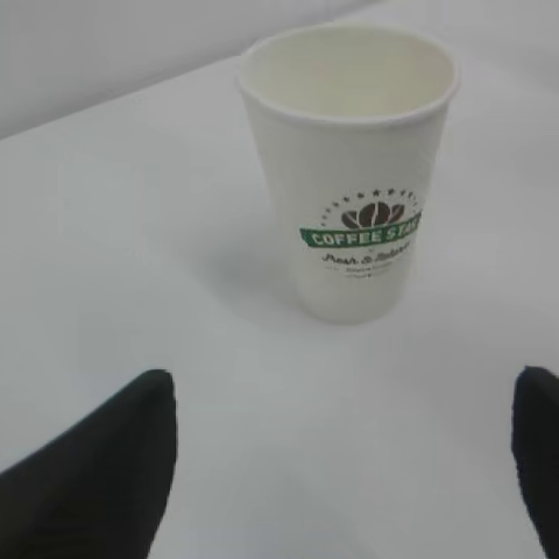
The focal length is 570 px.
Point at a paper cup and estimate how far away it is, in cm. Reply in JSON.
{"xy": [354, 175], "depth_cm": 20.9}
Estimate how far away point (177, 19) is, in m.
0.47
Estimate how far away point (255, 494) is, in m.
0.21
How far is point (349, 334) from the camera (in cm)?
27.3
